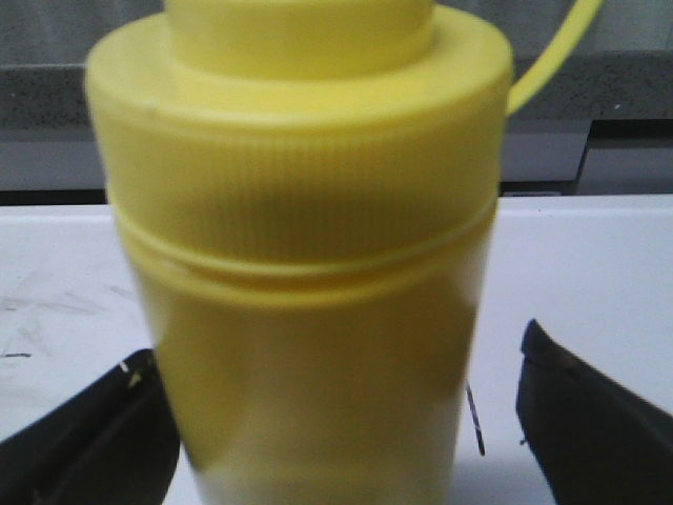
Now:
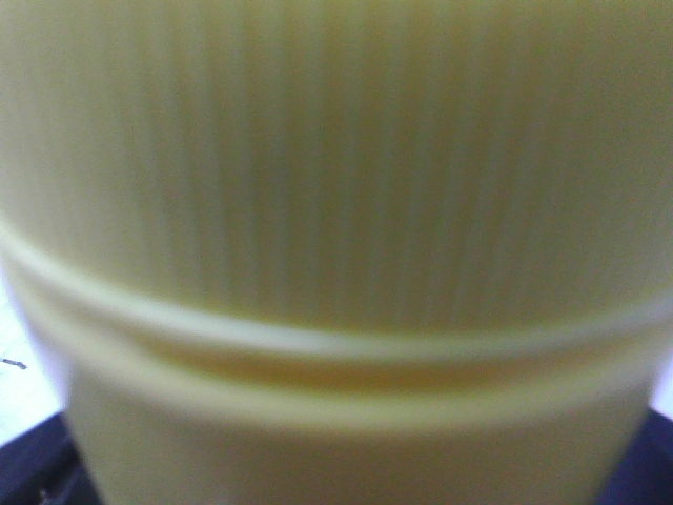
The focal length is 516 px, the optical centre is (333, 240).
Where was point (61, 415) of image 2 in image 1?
on the gripper
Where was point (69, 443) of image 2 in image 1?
on the gripper
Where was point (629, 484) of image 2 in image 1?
on the gripper
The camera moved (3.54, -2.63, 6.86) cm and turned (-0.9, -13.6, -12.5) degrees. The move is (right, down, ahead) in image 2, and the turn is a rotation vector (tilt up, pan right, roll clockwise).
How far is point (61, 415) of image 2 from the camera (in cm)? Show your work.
Same point in image 1: it moves with the camera, so can't triangulate
Depth by eye: about 8.6 cm
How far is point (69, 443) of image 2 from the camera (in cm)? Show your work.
Same point in image 1: it moves with the camera, so can't triangulate
Depth by eye: about 8.0 cm
